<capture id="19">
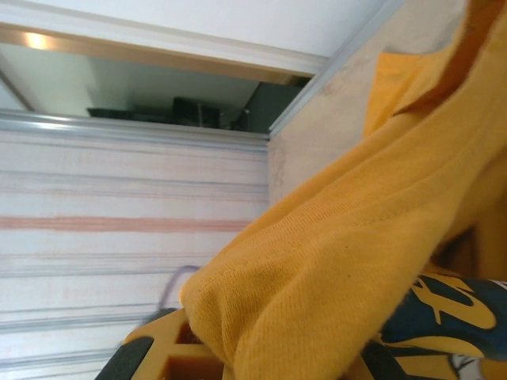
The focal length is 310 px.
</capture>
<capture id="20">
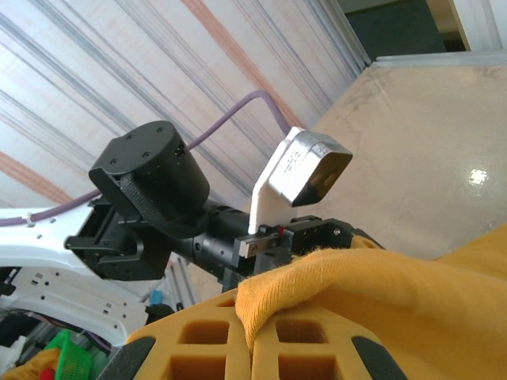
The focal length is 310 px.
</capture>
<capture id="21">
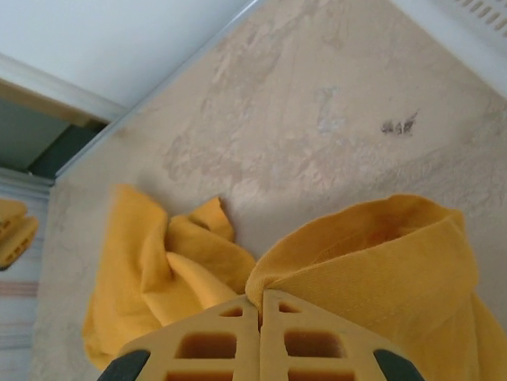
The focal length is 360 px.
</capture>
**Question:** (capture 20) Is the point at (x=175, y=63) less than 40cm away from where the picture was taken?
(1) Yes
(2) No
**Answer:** (2)

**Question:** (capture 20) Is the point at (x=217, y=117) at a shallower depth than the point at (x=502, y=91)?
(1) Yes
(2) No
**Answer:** (2)

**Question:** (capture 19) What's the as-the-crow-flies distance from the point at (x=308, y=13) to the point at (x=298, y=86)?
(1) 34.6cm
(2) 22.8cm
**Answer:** (2)

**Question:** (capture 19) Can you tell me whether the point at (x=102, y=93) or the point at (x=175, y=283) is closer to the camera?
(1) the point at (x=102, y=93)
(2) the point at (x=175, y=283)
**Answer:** (2)

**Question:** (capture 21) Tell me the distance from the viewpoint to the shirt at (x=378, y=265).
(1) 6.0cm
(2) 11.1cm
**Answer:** (2)

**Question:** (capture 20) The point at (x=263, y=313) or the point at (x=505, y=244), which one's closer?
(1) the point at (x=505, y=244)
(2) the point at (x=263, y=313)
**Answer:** (2)

